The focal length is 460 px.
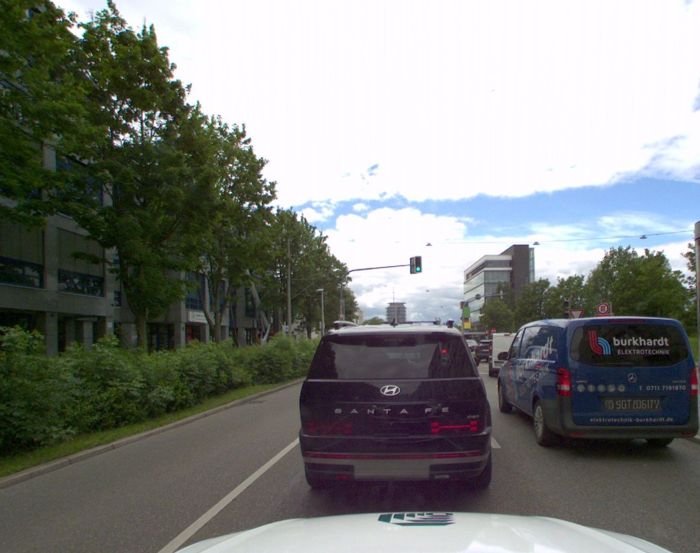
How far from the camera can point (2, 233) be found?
1978cm

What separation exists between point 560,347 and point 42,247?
73.1 feet

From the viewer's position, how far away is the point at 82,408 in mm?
8326

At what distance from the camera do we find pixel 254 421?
9.58m

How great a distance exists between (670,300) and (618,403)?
43.5 m

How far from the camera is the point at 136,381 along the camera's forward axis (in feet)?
30.9

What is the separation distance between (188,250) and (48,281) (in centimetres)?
566

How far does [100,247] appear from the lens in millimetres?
22050

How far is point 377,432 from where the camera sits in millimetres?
3777

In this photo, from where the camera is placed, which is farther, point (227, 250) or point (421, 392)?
point (227, 250)

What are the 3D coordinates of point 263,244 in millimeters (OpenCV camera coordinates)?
(-4912, -1749, 28773)

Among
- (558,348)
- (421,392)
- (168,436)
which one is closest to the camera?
(421,392)

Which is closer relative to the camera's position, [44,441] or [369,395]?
[369,395]

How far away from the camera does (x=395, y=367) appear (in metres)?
3.97

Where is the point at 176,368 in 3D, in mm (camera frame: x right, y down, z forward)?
(-3762, 2069, 10610)

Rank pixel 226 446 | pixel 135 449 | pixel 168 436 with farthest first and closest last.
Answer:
pixel 168 436, pixel 135 449, pixel 226 446

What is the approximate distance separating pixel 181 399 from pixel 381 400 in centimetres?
864

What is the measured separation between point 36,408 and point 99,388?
2.00 metres

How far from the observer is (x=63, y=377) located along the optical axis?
8219mm

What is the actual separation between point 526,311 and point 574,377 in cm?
6066

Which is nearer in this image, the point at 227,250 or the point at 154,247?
the point at 154,247

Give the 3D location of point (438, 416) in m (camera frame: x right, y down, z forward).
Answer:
(0.77, 1.18, 3.73)

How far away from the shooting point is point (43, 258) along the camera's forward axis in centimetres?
2147
